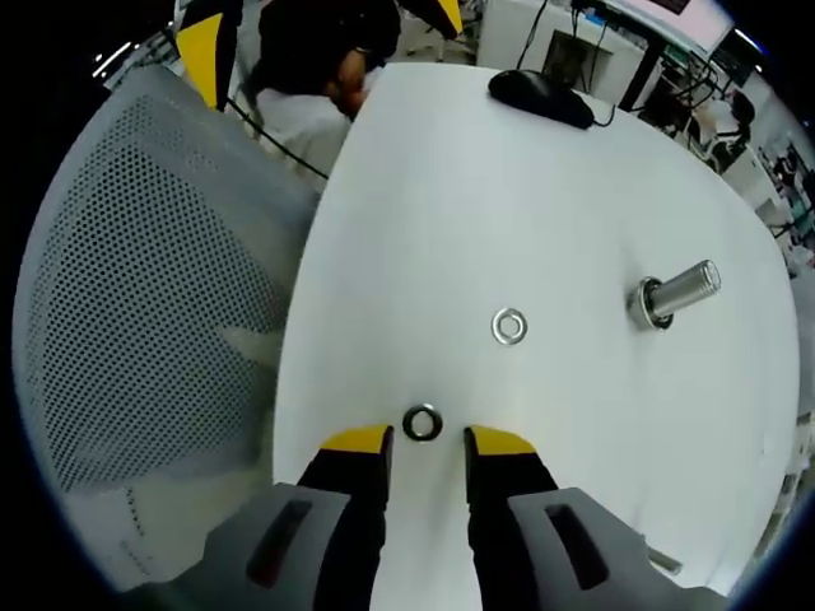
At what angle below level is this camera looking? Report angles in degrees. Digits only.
73
